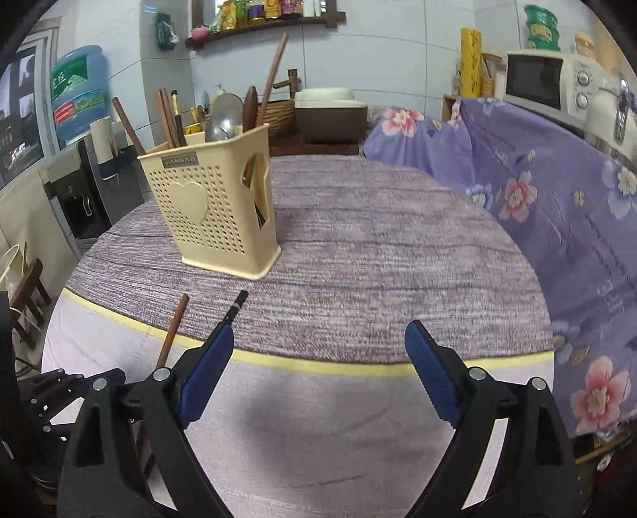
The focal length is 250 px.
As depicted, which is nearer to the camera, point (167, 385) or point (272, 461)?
point (167, 385)

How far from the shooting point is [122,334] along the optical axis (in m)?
0.204

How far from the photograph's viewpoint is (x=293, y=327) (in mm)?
218

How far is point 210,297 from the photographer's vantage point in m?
0.250

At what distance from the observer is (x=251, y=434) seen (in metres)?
0.140

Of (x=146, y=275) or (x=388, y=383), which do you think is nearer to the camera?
(x=388, y=383)

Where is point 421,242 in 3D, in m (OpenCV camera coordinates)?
(0.133, -0.020, 0.302)

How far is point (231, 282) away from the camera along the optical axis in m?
0.266

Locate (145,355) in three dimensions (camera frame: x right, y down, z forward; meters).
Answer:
(-0.176, 0.100, 0.188)

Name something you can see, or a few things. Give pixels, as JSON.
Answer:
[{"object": "microwave", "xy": [553, 80]}, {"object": "water dispenser", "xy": [80, 171]}, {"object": "flowered purple cover", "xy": [538, 207]}]

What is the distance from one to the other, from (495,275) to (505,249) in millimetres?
72

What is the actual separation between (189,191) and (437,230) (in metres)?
0.320

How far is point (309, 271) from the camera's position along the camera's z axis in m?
0.275

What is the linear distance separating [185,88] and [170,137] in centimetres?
105.5

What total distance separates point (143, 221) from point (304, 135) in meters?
0.559

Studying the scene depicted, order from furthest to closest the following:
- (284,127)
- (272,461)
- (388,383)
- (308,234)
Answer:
(284,127) → (308,234) → (388,383) → (272,461)

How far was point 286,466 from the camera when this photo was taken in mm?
122

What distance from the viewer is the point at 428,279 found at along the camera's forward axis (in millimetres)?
249
